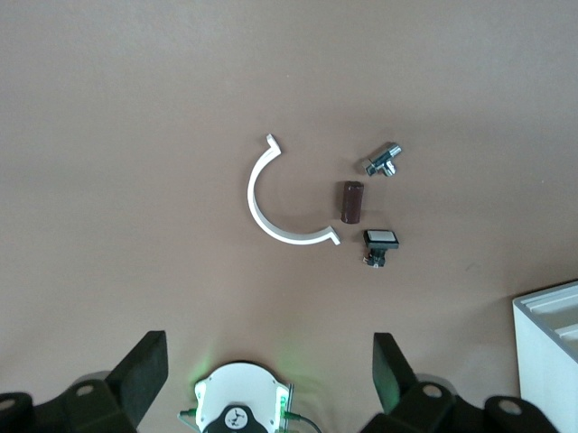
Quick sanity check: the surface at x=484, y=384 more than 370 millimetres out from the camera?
yep
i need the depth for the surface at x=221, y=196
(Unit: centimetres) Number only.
54.2
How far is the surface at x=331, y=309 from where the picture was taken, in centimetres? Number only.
63.7
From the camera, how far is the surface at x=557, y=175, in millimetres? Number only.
541
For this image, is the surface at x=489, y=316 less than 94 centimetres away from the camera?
yep
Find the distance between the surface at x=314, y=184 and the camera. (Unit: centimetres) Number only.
53.8
